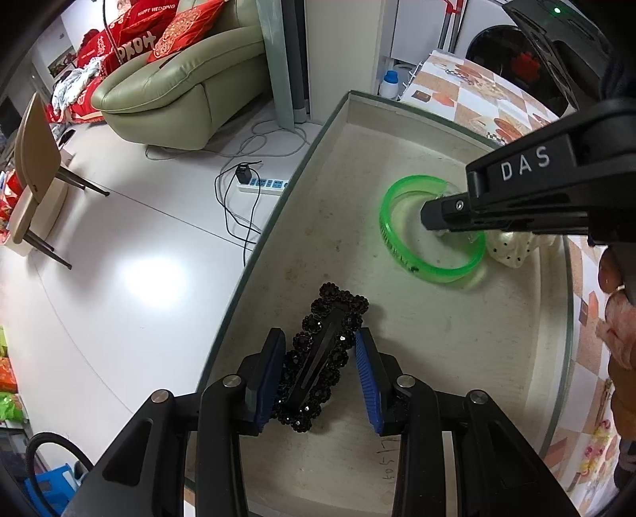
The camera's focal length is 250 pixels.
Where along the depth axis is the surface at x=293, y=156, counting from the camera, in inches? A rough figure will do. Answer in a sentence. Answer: From where the picture was taken, the surface at x=293, y=156 is about 35 inches away.
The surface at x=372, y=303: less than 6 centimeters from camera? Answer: no
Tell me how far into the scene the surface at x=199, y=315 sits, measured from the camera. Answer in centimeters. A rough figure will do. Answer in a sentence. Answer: The z-distance from the camera to the surface at x=199, y=315 is 70 centimeters.
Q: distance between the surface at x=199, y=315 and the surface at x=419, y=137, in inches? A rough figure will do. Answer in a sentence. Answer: In the real scene, the surface at x=199, y=315 and the surface at x=419, y=137 are separated by 30 inches, point to point.
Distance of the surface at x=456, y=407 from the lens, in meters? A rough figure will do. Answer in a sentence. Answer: The surface at x=456, y=407 sits 0.06 meters from the camera.
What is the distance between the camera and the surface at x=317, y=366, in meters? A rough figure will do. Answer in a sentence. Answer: The camera is separated from the surface at x=317, y=366 by 0.11 meters.
